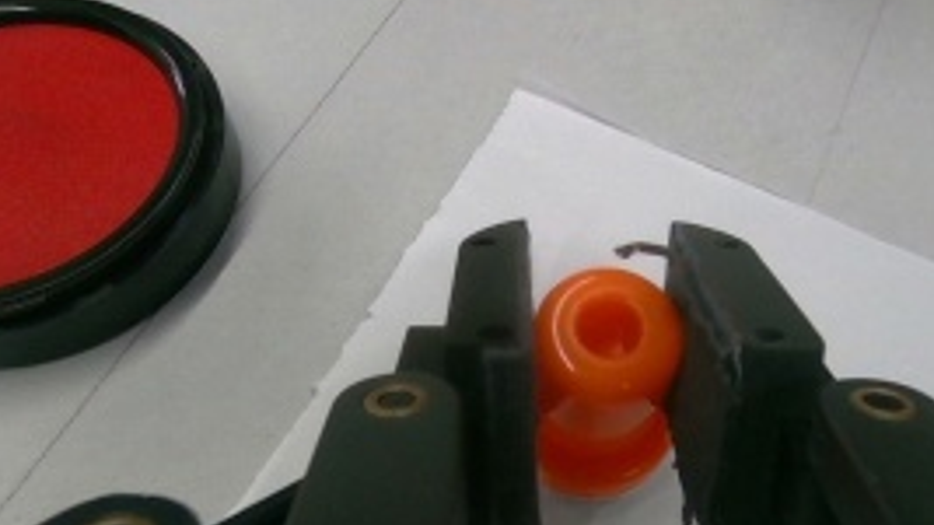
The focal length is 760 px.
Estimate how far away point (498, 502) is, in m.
0.08
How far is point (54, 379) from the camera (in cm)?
11.7
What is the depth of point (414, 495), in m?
0.06
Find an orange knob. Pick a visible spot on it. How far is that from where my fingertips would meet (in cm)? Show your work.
Where the fingertips would meet: pixel (579, 331), depth ~ 10.8 cm
Orange knob: pixel (610, 337), depth ~ 10.0 cm
Ahead = object depth - fingertip depth = 10.0 - 10.8 = -0.8 cm
Right of the fingertips ~ 0.4 cm
Down from the fingertips ~ 0.1 cm
Straight-line distance = sqrt(ahead**2 + right**2 + down**2) = sqrt((-0.8)**2 + 0.4**2 + 0.1**2) = 0.9 cm
